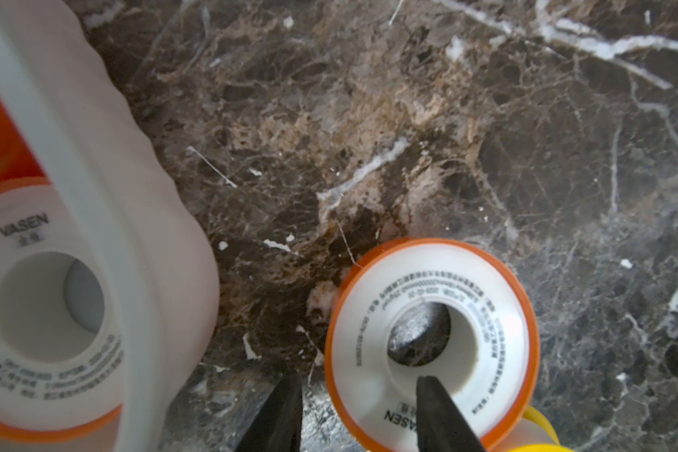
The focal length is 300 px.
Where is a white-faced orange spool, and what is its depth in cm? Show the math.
Position in the image: (407, 274)
Edges: (325, 353), (538, 353)
Size in the image = 538 - 325 = 213 px
Actual size ≈ 7.3 cm
Distance = focal length · actual size / size in the image = 300 · 7.3 / 213 = 10.3 cm
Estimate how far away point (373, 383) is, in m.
0.100
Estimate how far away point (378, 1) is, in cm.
12.2
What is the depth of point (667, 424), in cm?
13.4
